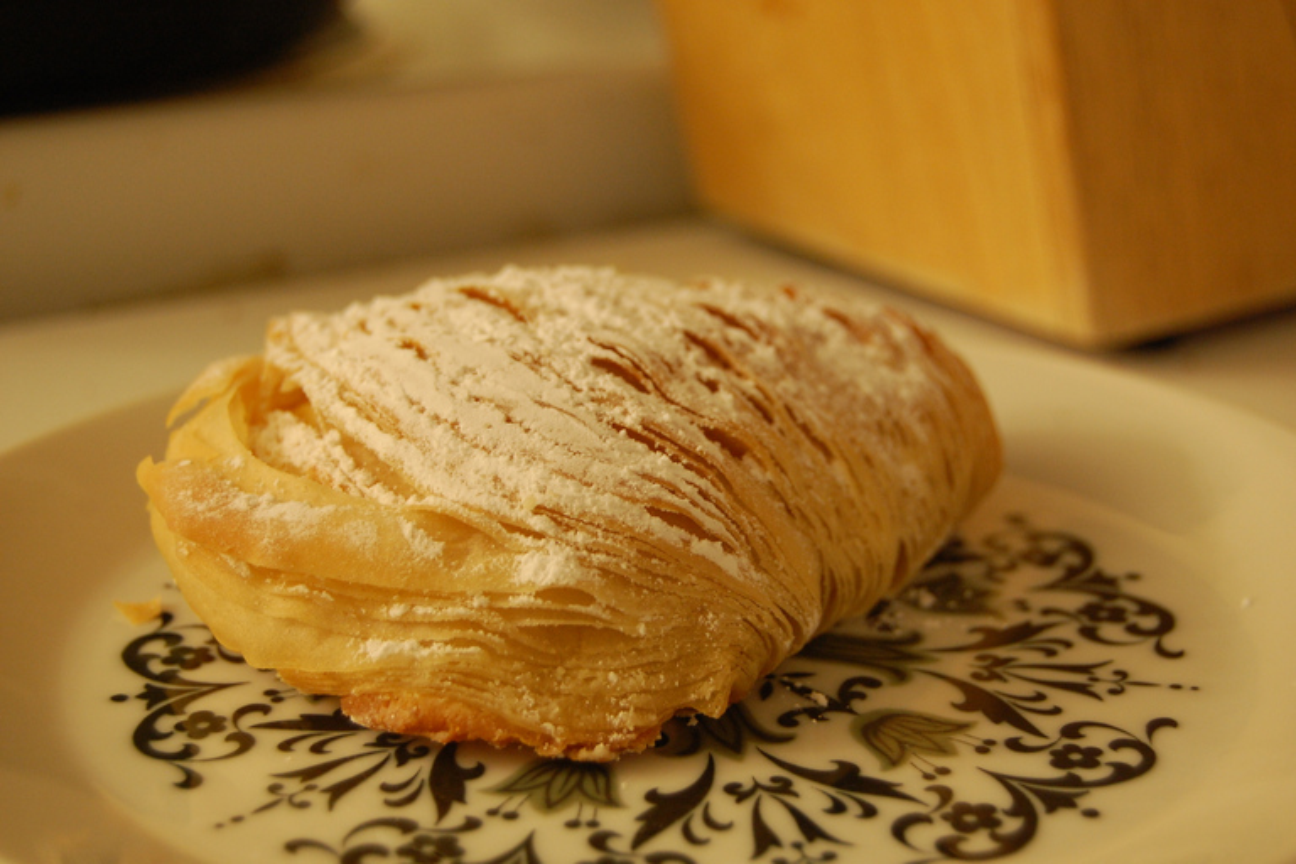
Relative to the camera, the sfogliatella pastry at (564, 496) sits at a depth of 21.8 centimetres.
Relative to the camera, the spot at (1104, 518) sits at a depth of 27.1 centimetres.
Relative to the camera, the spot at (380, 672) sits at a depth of 21.8 centimetres.
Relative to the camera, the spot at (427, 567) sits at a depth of 21.6 centimetres.
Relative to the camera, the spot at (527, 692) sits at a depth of 21.6 centimetres.
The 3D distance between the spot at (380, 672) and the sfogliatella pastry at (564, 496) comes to 3.0 centimetres.
